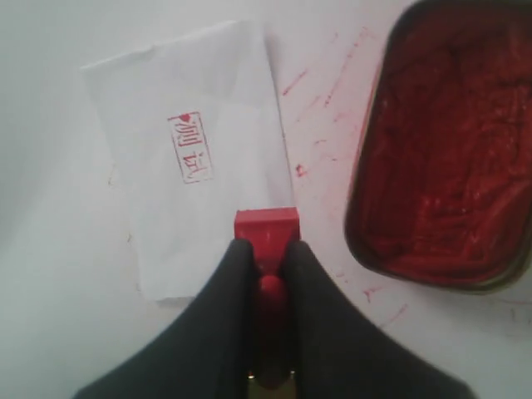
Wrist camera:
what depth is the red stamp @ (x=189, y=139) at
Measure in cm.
Somewhere near 23.1 cm.
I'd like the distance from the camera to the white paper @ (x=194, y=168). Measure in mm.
Around 234 mm.
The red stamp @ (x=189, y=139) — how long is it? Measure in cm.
Estimated 3.9 cm.
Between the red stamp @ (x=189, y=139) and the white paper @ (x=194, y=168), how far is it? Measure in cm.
I'd say 1.7 cm.
